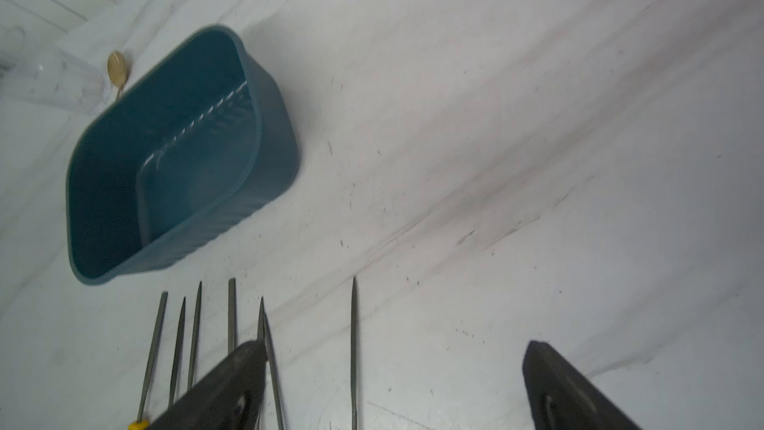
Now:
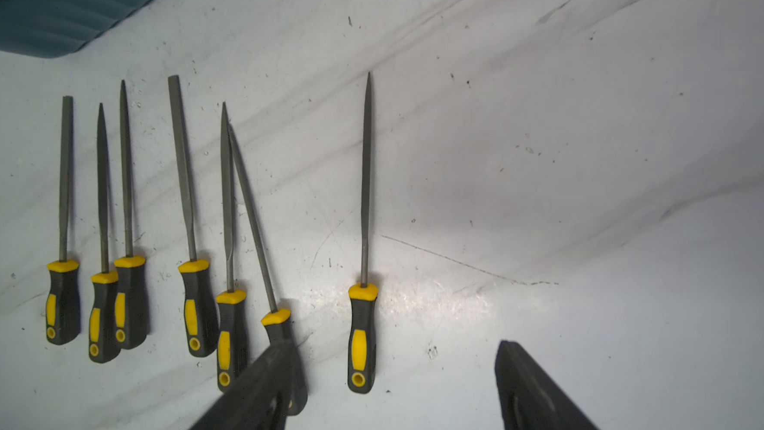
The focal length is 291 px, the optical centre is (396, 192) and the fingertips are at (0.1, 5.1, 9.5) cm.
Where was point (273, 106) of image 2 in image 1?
[293, 299]
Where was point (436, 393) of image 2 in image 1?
out of view
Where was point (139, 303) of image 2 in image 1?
out of view
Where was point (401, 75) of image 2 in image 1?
[375, 278]
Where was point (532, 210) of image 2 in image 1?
[475, 382]
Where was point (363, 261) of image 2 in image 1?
[353, 425]
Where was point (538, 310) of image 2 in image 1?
out of view
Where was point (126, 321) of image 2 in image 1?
out of view
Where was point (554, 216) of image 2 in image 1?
[492, 387]
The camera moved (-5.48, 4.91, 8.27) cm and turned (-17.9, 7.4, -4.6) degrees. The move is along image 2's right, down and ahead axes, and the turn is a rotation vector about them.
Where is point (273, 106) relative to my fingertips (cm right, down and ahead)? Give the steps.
Same point in image 1: (293, 299)
Lens distortion: small, but non-square pixels can throw off triangulation
Depth by eye ≈ 18.2 cm
Right of the camera ≈ -7.7 cm
Down from the camera ≈ -5.0 cm
From the fingertips = (right, down, depth) - fingertips = (-7.7, -5.0, 18.2) - (0.1, 5.1, 9.5) = (-7.8, -10.1, 8.7) cm
Would the fingertips close on that exact spot? no
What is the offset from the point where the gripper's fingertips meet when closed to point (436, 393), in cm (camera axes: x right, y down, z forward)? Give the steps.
Same point in image 1: out of view, so can't triangulate
Depth by eye ≈ 17.6 cm
Right of the camera ≈ 2.5 cm
Down from the camera ≈ 11.3 cm
From the fingertips = (right, down, depth) - fingertips = (2.5, 11.3, 17.6) - (0.1, 5.1, 9.5) = (2.4, 6.2, 8.1) cm
Would the fingertips close on that exact spot? no
